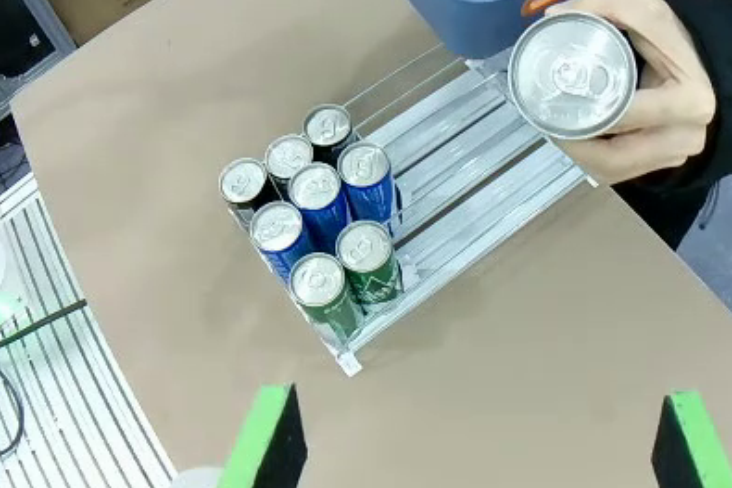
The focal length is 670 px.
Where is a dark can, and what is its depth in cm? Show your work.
Pixel: (314, 192)
Edges: (304, 218), (343, 196)
Span in the image = √((343 - 304)² + (218 - 196)²) = 45 px
Physical span ≈ 4.3 cm
Depth = focal length × physical span / span in the image = 670 × 4.3 / 45 = 64.0 cm
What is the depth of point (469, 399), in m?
0.68
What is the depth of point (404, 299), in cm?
72.4
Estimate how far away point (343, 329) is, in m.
0.67
